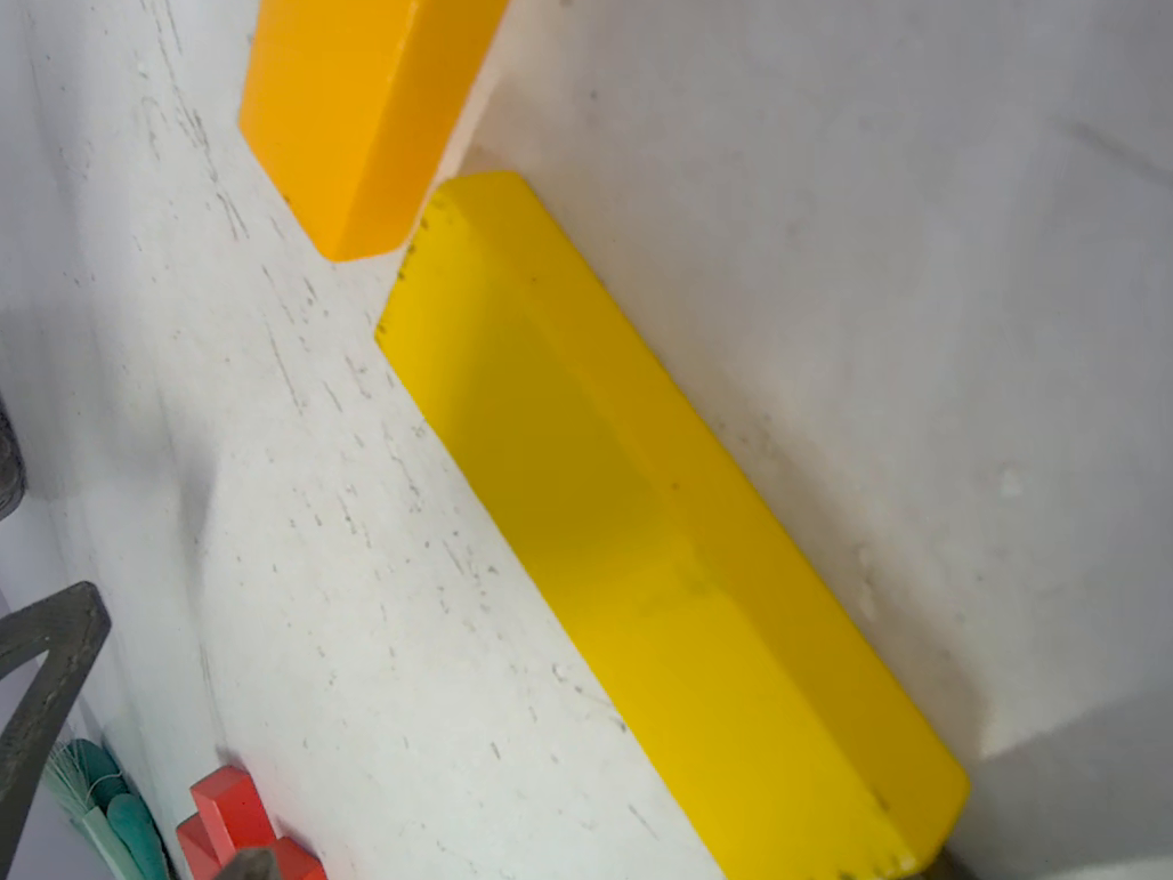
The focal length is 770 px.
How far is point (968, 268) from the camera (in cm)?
7.1
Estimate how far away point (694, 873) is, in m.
0.127
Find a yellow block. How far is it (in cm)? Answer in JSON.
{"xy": [819, 788], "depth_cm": 8.4}
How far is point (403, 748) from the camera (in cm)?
18.9
